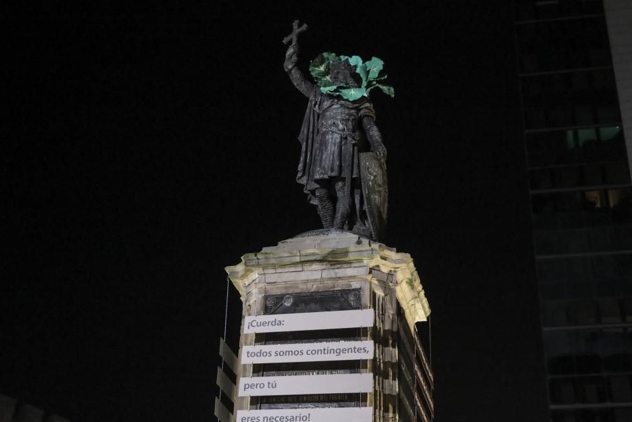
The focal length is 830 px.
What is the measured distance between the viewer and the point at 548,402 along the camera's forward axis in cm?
5342

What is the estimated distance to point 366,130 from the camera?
15617 mm

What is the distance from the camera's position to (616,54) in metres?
64.3

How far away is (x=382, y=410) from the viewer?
12678 mm

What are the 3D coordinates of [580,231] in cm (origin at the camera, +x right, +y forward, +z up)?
(1885, 5902, -143)

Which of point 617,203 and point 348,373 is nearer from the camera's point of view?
point 348,373

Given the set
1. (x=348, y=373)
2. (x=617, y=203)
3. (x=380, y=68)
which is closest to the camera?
(x=348, y=373)

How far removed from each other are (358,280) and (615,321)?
46.0m

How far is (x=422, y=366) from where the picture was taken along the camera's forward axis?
17.6 metres

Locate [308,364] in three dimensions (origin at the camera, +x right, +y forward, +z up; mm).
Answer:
(-126, 13070, -2421)

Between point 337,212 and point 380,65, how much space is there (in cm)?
299

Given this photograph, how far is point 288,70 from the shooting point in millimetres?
16142

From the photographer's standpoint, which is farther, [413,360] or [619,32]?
[619,32]

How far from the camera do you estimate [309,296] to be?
13.7 m

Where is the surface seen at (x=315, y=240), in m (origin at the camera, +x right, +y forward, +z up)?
(-0.02, 14.13, -0.50)

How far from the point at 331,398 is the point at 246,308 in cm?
235

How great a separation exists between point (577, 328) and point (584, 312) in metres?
1.22

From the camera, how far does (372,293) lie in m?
13.4

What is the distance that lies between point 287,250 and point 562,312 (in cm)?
4596

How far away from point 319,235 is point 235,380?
2.81m

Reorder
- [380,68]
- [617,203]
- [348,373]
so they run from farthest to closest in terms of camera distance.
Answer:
[617,203] → [380,68] → [348,373]

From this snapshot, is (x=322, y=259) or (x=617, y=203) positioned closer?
(x=322, y=259)

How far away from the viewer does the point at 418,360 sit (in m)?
16.7
